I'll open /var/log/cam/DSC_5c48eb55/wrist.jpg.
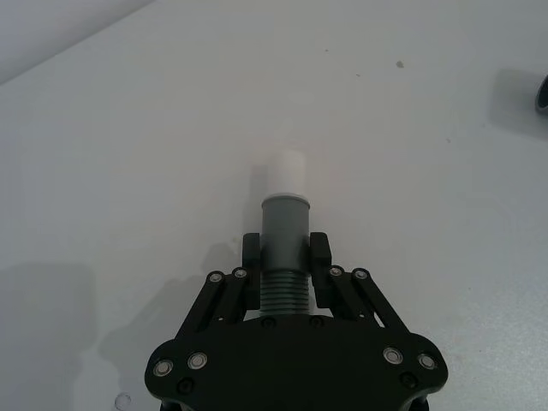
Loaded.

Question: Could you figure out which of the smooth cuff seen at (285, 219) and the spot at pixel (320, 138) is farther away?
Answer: The spot at pixel (320, 138)

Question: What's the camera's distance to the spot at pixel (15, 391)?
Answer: 15.4 centimeters

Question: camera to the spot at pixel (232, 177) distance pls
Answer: 19.7 centimeters

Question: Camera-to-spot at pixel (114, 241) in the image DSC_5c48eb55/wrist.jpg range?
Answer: 18.3 centimeters

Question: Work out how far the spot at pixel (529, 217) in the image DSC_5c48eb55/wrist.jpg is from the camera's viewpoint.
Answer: 18.8 centimeters

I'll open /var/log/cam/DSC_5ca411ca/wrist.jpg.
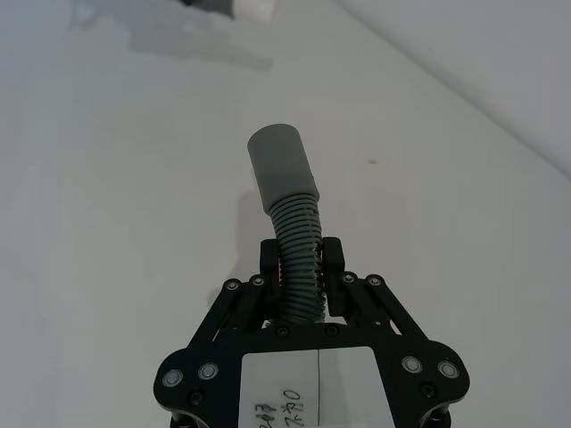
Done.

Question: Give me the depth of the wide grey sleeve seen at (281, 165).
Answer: 16.7 centimeters

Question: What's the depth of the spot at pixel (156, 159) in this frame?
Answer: 25.9 centimeters

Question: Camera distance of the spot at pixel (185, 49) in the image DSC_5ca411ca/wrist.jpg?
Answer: 32.1 centimeters

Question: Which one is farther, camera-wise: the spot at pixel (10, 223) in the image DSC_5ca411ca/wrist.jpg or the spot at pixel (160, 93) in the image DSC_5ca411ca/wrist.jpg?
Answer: The spot at pixel (160, 93) in the image DSC_5ca411ca/wrist.jpg

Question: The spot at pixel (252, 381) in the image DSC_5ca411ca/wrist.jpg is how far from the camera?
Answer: 10.3 centimeters

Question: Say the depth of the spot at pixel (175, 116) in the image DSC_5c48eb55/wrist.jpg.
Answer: 20.8 centimeters

